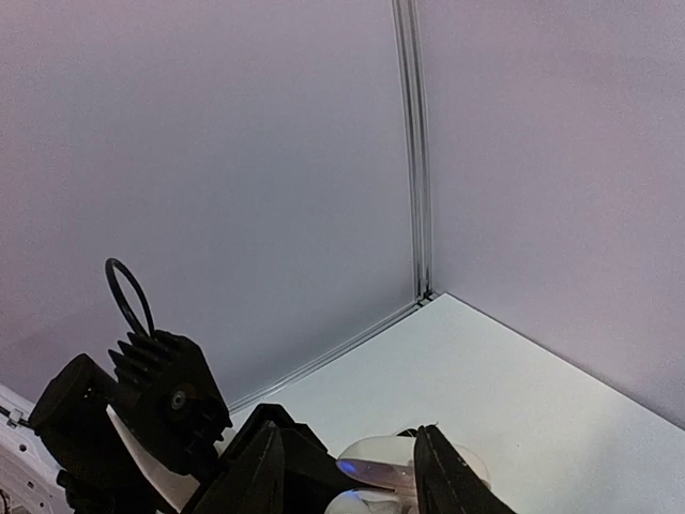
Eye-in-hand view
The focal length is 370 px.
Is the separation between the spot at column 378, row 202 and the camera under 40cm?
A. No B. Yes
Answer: A
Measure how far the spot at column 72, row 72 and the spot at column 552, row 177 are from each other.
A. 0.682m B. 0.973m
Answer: A
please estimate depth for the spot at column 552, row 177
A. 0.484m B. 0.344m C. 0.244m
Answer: A
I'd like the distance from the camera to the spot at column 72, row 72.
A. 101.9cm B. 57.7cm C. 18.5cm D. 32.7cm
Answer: D
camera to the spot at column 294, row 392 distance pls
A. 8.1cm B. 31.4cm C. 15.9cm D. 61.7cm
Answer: D
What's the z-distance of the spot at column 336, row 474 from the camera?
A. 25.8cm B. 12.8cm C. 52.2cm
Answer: B
